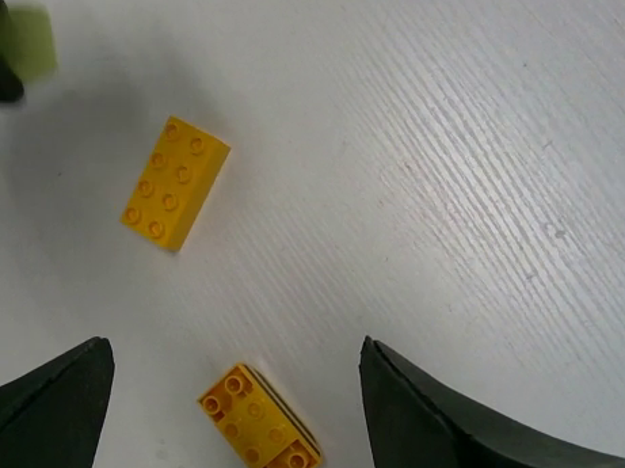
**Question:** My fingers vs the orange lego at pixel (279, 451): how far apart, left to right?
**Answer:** Right 1.7 centimeters.

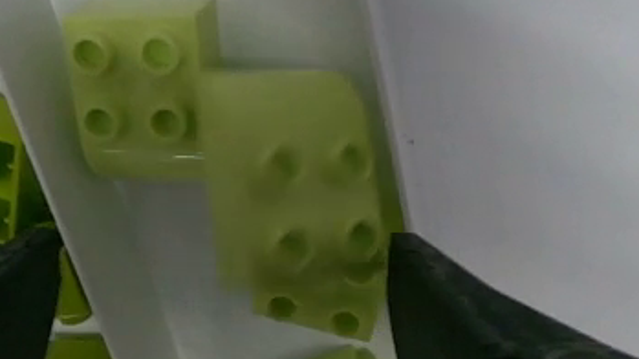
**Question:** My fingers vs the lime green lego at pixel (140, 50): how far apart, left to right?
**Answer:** Left 1.8 centimeters.

